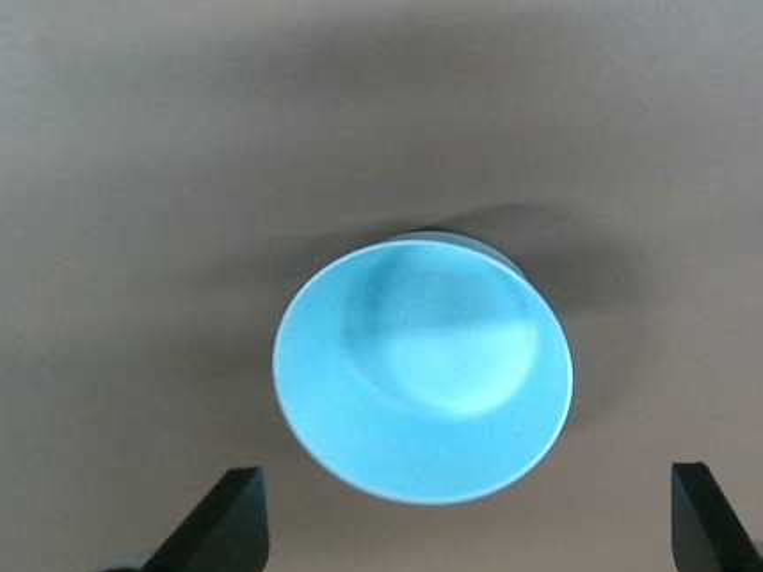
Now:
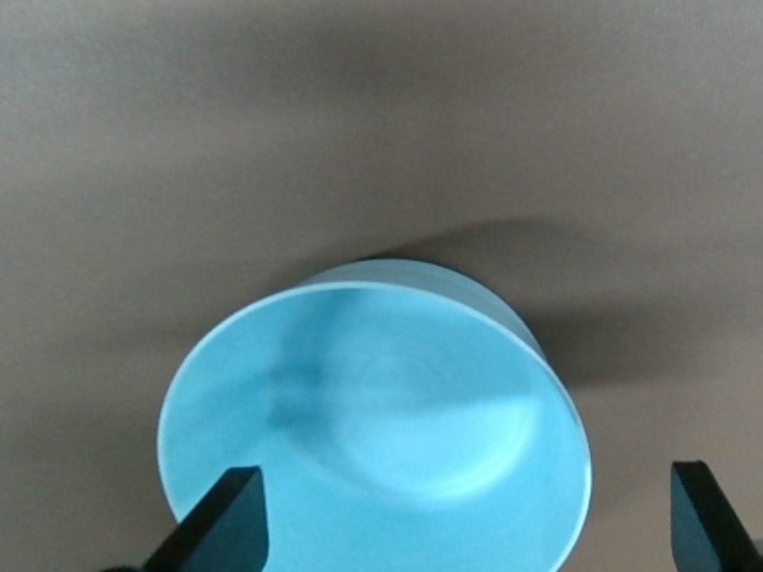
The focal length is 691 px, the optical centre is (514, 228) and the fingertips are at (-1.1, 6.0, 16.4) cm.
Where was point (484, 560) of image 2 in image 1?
[493, 450]
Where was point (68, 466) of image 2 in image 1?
[188, 387]
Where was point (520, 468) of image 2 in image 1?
[522, 389]
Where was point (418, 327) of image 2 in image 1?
[448, 281]
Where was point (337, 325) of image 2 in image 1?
[389, 280]
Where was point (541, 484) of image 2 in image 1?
[536, 398]
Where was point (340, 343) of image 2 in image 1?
[391, 294]
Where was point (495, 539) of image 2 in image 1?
[502, 436]
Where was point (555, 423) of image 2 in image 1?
[549, 351]
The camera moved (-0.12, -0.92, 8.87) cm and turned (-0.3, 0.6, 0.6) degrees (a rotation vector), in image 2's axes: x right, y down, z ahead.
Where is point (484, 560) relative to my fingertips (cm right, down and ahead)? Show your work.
Match in image 1: (493, 450)
Lens distortion: small
Corrected for the turn = (493, 450) rotated by (0.3, -0.6, -0.6) degrees = (488, 446)
Parallax in y = 446 - 560 = -114 px
Pixels from centre = 446 - 228 = 218 px
Depth = (focal length · move down - pixels from centre · move ahead) / parallax = (691 · (-0.92) - 218 · 8.87) / (-114) = (-635.72 - 1933.66) / (-114) = -2569.38 / (-114) = 22.5 cm
Right of the camera = (x - centre x) · depth / focal length = (484 - 514) · 22.5 / 691 = -1.0 cm
Down from the camera = (y - centre y) · depth / focal length = (560 - 228) · 22.5 / 691 = 10.8 cm
From the fingertips = (right, down, depth) - fingertips = (-1.0, 10.8, 22.5) - (-1.1, 6.0, 16.4) = (0.1, 4.8, 6.1) cm
Between the fingers? no
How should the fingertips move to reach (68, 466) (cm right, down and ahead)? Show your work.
Match in image 1: (188, 387)
Lens distortion: small
Corrected for the turn = (188, 387) rotated by (0.3, -0.6, -0.6) degrees = (181, 387)
Parallax in x = 181 - 68 = 113 px
Pixels from centre = 181 - 514 = -333 px
Depth = (focal length · move right - pixels from centre · move ahead) / parallax = (691 · (-0.12) - (-333) · 8.87) / 113 = (-82.92 - (-2953.71)) / 113 = 2870.79 / 113 = 25.4 cm
Right of the camera ≈ -16.6 cm
Down from the camera ≈ 8.9 cm
From the fingertips = (right, down, depth) - fingertips = (-16.6, 8.9, 25.4) - (-1.1, 6.0, 16.4) = (-15.5, 2.9, 9.0) cm
Between the fingers? no
